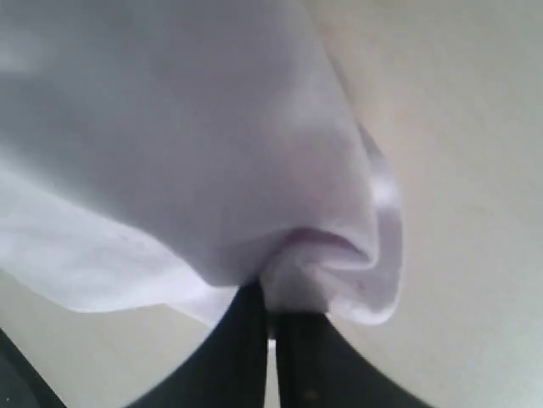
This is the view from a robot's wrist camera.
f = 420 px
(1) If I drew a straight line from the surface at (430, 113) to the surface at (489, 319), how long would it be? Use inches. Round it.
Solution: 3 in
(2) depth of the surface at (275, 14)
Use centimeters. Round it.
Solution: 12 cm
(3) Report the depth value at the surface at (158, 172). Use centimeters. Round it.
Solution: 14 cm
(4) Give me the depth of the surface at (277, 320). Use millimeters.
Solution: 98 mm
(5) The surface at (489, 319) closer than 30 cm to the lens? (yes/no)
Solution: yes
